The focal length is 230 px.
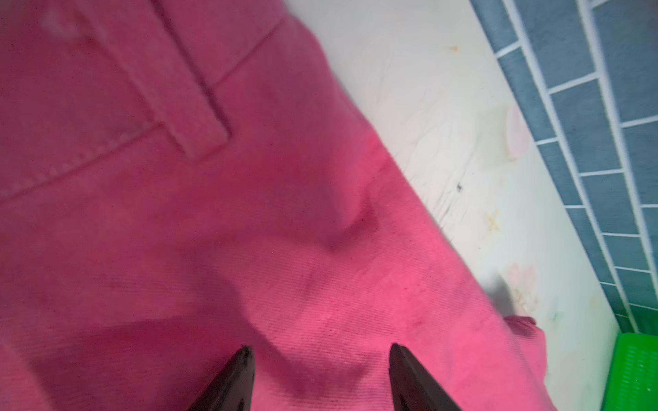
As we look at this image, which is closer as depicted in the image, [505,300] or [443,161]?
[443,161]

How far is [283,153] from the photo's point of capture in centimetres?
10.9

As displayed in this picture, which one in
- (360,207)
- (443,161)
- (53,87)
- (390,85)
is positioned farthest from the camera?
(443,161)

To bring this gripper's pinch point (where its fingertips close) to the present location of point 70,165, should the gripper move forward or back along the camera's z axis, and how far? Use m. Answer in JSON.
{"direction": "back", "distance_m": 0.019}

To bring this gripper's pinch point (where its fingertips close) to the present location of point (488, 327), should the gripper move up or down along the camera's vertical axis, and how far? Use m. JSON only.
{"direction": "down", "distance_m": 0.021}

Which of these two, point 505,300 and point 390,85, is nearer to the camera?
point 390,85

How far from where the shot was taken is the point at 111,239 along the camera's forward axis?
83 mm

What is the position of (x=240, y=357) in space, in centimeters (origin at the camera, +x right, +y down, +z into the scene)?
(-2.9, 4.7, 8.3)

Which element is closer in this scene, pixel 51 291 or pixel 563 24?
pixel 51 291

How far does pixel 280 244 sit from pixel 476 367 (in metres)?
0.17

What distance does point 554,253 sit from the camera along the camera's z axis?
12.31 inches

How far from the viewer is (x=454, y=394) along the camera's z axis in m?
0.17

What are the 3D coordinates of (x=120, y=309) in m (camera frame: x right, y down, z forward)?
(-0.073, 0.030, 0.083)

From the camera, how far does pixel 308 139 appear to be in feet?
0.37

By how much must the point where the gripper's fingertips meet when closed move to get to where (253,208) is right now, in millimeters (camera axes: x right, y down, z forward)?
(-31, -55, 9)

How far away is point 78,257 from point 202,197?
0.04 meters

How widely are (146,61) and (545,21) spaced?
1.012 ft

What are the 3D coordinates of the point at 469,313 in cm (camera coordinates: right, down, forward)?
(9.9, 5.9, 15.4)

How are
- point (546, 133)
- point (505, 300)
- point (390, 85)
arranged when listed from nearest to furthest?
1. point (390, 85)
2. point (505, 300)
3. point (546, 133)

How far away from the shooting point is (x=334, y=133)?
119 millimetres

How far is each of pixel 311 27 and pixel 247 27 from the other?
52 millimetres

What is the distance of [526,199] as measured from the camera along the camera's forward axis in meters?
0.27

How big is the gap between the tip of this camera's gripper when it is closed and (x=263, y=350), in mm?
27

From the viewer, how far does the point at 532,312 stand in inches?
11.03

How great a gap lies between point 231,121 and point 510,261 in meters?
0.30

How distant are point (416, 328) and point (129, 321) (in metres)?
0.14

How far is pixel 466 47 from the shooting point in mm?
208
